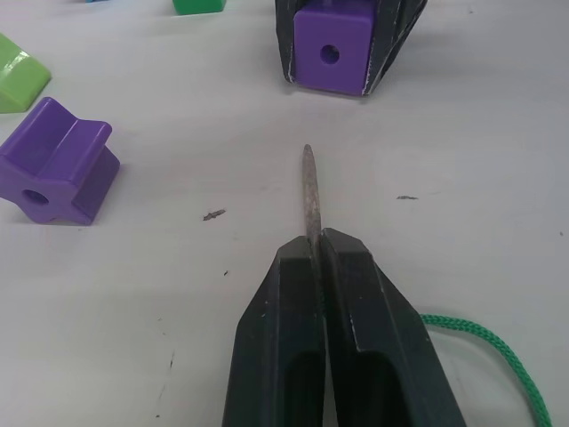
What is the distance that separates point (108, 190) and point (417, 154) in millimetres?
114

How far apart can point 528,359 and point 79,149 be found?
0.468 ft

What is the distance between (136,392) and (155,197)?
0.211 ft

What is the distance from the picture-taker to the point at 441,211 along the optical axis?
0.11 meters

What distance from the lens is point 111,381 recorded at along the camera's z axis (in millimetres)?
90

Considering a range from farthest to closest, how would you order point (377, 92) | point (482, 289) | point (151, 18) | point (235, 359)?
point (151, 18) → point (377, 92) → point (482, 289) → point (235, 359)

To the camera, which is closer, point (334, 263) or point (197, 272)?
point (334, 263)

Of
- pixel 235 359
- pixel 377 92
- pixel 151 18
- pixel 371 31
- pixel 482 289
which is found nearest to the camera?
pixel 235 359

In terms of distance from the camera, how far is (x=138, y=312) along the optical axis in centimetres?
10.0

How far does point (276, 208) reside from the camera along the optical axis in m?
0.12

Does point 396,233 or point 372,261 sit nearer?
point 372,261

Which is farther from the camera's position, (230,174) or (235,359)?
(230,174)

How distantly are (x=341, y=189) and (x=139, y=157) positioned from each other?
0.267 feet

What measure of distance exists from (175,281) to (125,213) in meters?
0.04

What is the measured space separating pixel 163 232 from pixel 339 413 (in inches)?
3.03

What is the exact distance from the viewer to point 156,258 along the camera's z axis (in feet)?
0.36

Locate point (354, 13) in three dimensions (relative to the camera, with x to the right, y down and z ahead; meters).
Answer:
(0.025, -0.070, 0.123)

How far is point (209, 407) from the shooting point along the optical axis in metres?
0.08

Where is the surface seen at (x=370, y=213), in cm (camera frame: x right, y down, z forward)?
(2.8, 0.1, 11.2)

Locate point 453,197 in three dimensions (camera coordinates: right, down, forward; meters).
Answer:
(0.055, -0.005, 0.113)

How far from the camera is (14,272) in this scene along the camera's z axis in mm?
113

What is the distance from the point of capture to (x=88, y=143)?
0.380 feet

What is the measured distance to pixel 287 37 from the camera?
0.14 metres
